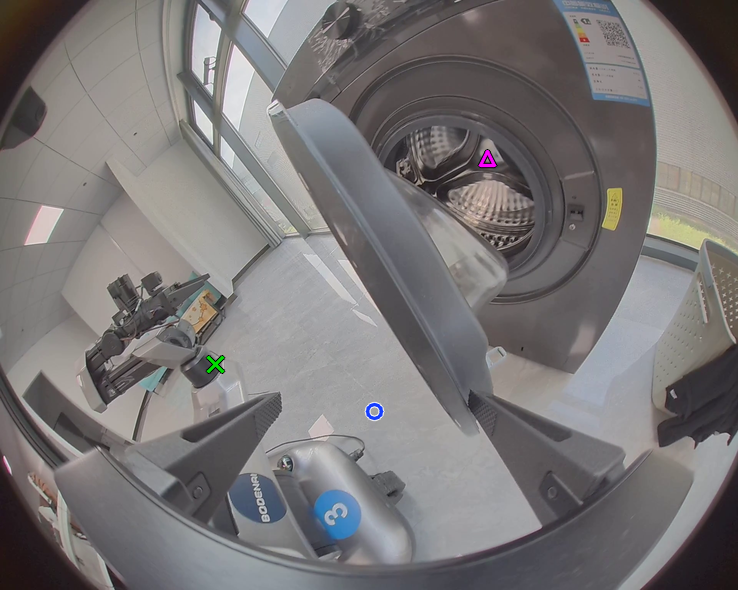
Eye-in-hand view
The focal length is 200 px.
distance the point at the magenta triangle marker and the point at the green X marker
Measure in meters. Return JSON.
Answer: {"result_m": 0.858}
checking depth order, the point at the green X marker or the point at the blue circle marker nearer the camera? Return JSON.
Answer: {"result": "point at the green X marker"}
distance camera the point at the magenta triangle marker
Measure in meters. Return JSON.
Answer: {"result_m": 0.404}
